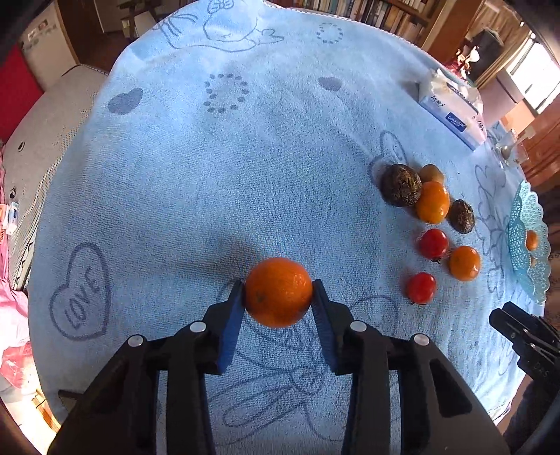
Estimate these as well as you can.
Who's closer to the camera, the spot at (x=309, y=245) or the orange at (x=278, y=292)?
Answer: the orange at (x=278, y=292)
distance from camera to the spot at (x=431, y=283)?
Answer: 5.7 inches
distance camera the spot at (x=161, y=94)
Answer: 5.8 inches
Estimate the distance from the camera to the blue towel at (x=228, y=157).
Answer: 6.7 inches
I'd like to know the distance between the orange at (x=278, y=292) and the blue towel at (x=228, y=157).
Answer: 4.8 inches
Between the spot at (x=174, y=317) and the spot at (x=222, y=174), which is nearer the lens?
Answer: the spot at (x=174, y=317)
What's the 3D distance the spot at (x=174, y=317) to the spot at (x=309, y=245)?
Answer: 4.5 inches
